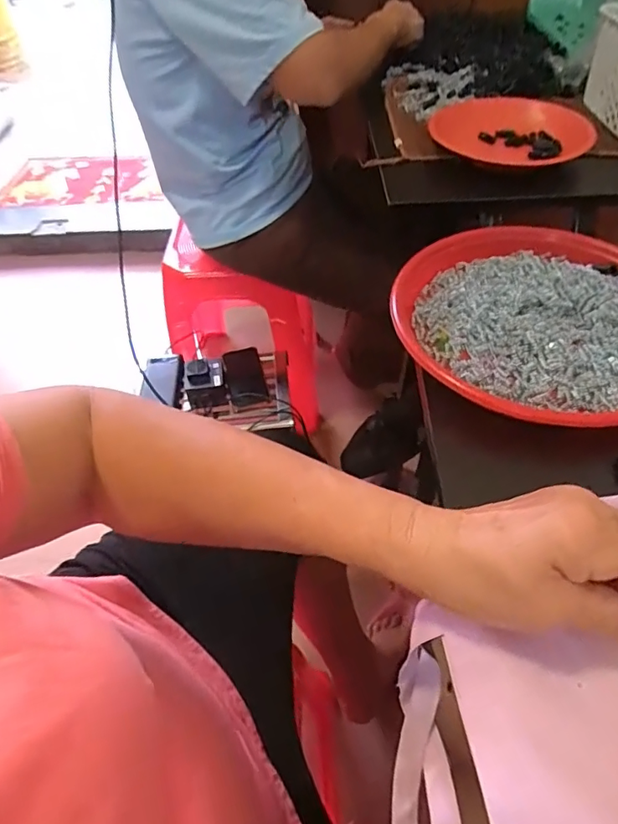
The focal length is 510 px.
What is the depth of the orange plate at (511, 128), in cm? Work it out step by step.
Edge pixels: (429, 131), (597, 132)
True span ≈ 21.7 cm
Span in pixels = sqrt((597 - 429)^2 + (132 - 131)^2) = 168 px
Distance from the camera = focal length * true span / span in pixels = 510 * 21.7 / 168 = 65.9 cm
